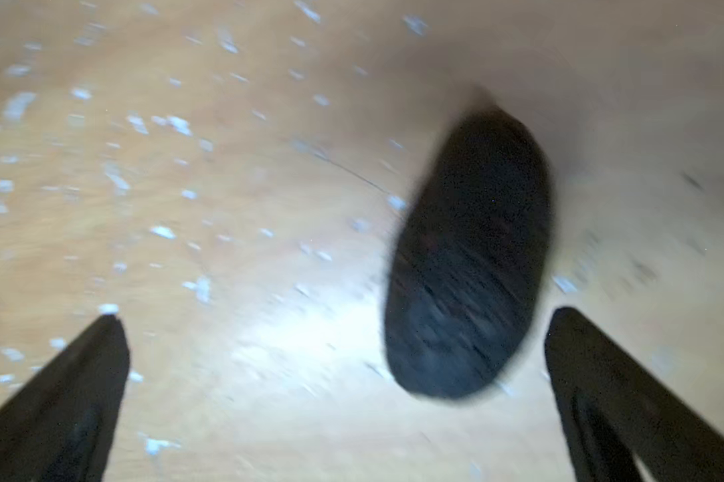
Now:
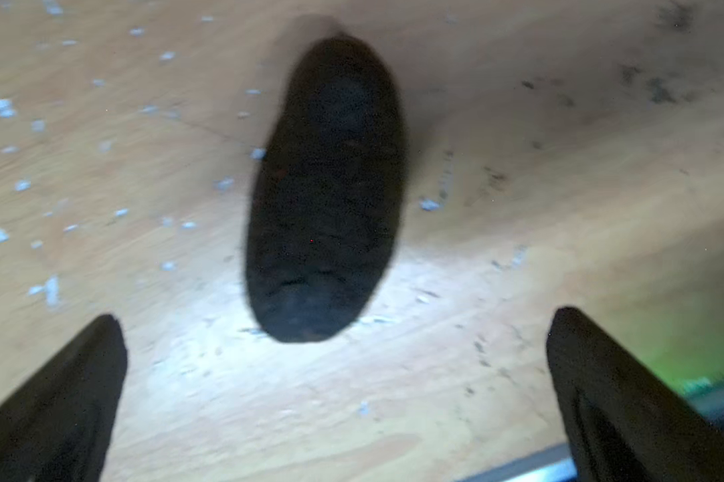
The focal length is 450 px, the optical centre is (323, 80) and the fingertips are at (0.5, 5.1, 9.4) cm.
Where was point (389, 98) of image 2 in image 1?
[540, 181]
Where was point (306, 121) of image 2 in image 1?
[454, 191]
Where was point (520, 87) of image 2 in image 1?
[683, 181]
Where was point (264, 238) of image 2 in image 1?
[410, 298]
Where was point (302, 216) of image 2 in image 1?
[447, 284]
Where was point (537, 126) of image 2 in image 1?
[699, 226]
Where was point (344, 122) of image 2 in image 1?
[493, 199]
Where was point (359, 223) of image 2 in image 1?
[504, 304]
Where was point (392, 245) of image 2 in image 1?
[529, 325]
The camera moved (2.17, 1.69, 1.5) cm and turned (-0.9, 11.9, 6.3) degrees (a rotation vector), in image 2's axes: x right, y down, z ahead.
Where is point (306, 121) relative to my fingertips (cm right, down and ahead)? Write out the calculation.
Match in image 1: (454, 191)
Lens distortion: small
With the camera's turn undone = (454, 191) rotated by (0.9, -11.9, -6.3) degrees = (367, 170)
Parallax in x = 367 - 306 = 61 px
Pixels from centre = 367 - 323 = 44 px
Depth = (focal length * move right - pixels from centre * move ahead) / parallax = (450 * 2.17 - 44 * 1.5) / 61 = (976.5 - 66) / 61 = 910.5 / 61 = 14.9 cm
Right of the camera ~ -0.6 cm
Down from the camera ~ 1.2 cm
Offset = (right, down, depth) - fingertips = (-0.6, 1.2, 14.9) - (0.5, 5.1, 9.4) = (-1.1, -3.9, 5.5) cm
Between the fingers? no
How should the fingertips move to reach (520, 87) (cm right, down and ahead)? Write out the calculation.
Match in image 1: (683, 181)
Lens distortion: small, but non-square pixels can throw off triangulation
Estimated depth ~ 17.5 cm
Right of the camera = (x - centre x) * depth / focal length = (520 - 323) * 17.5 / 450 = 7.7 cm
Down from the camera = (y - centre y) * depth / focal length = (87 - 80) * 17.5 / 450 = 0.3 cm
Offset = (right, down, depth) - fingertips = (7.7, 0.3, 17.5) - (0.5, 5.1, 9.4) = (7.2, -4.8, 8.1) cm
Between the fingers? no
